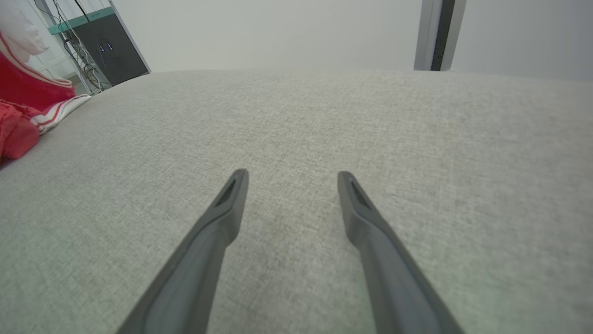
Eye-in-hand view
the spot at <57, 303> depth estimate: 10.3 centimetres
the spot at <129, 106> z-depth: 30.9 centimetres
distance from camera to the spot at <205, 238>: 7.3 centimetres
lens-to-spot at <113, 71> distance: 171.9 centimetres
